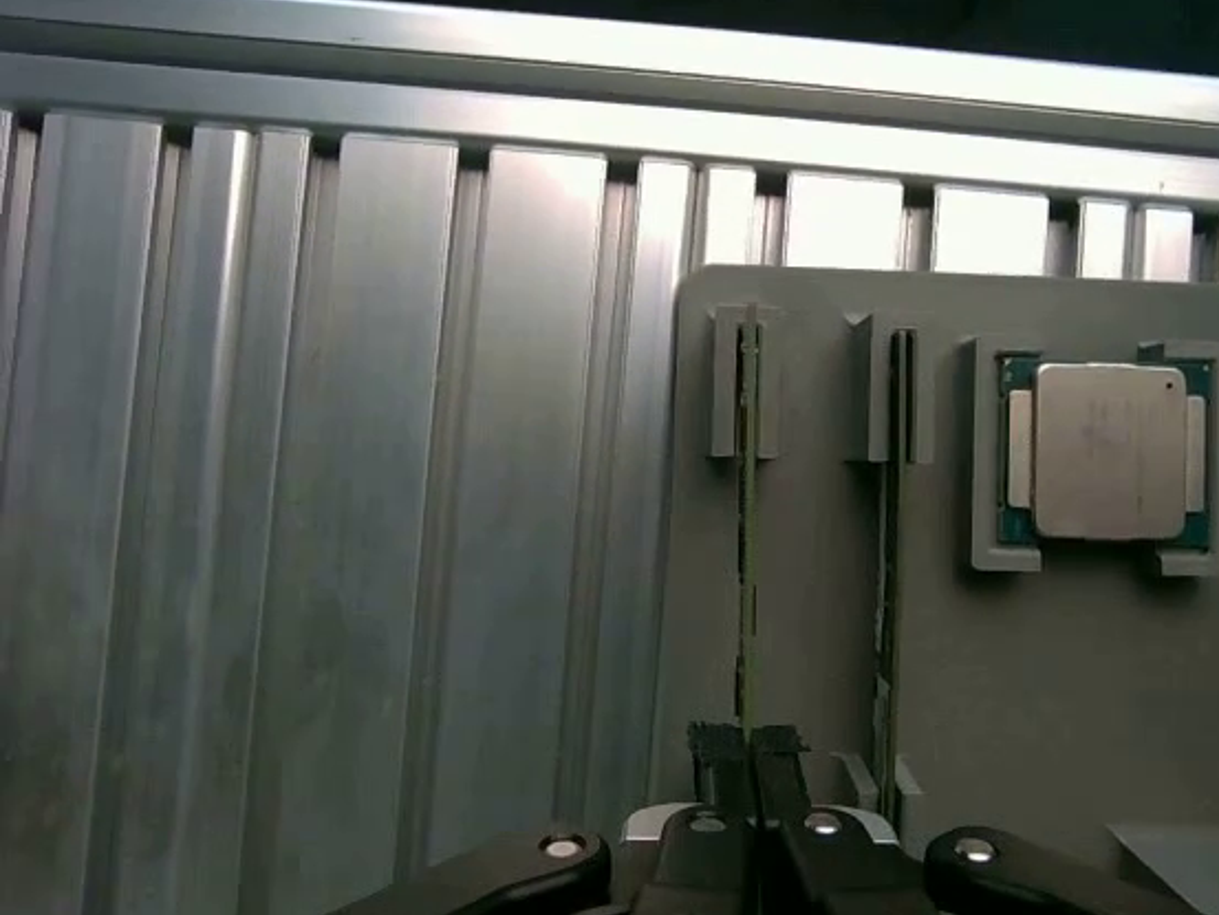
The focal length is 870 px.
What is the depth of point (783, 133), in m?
0.234
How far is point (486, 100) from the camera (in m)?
0.232
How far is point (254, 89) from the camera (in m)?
0.230
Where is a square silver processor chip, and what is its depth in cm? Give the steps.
Position in the image: (1109, 420)
Endpoints: (1110, 364), (1110, 539)
Apparent size = 539 - 364 = 175 px
Actual size ≈ 4.2 cm
Depth = focal length * actual size / apparent size = 870 * 4.2 / 175 = 20.9 cm
